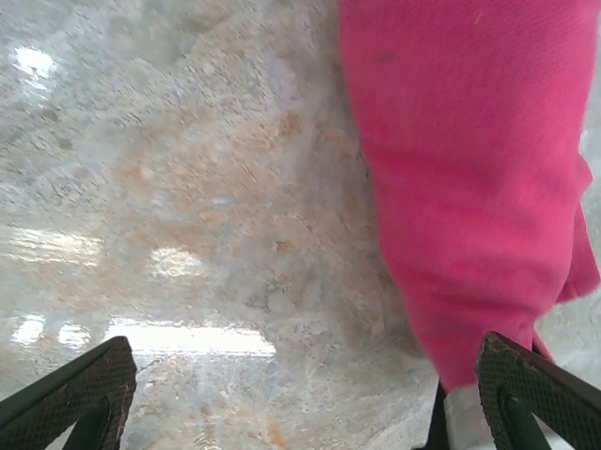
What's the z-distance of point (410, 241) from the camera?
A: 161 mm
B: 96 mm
A
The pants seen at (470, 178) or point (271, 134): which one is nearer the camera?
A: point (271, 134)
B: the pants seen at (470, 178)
B
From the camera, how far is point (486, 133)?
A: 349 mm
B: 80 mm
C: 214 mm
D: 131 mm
D
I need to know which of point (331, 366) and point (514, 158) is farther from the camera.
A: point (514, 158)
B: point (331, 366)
B
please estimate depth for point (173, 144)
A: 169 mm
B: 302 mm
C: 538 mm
A
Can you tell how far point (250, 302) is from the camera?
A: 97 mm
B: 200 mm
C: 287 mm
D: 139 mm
B
